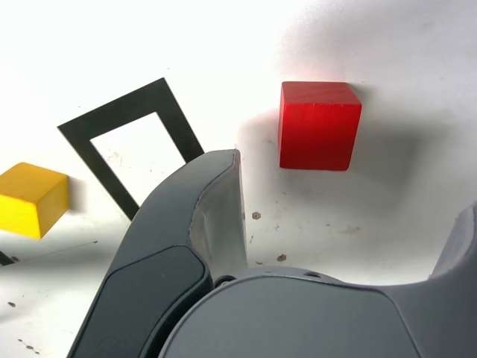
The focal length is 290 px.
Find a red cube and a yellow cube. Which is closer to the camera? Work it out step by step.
Red cube: pixel (318, 124), depth ≈ 15.5 cm
Yellow cube: pixel (31, 198), depth ≈ 21.3 cm
Comparison: 15.5 < 21.3
Answer: red cube
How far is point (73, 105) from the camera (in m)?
0.208
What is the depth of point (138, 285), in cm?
6.9
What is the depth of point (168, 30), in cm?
17.4
